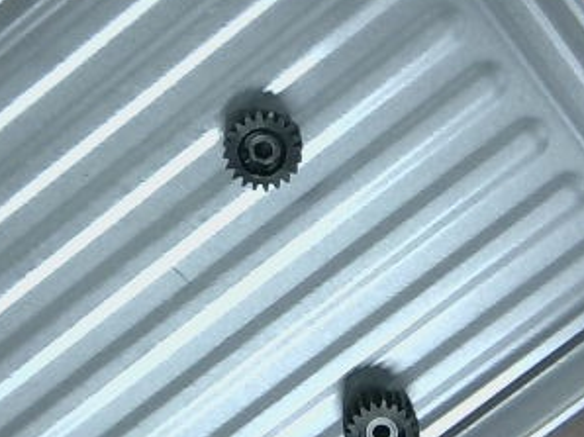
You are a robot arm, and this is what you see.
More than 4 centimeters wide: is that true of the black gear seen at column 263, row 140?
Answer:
No
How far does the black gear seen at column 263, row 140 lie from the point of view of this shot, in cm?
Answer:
24.3 centimeters
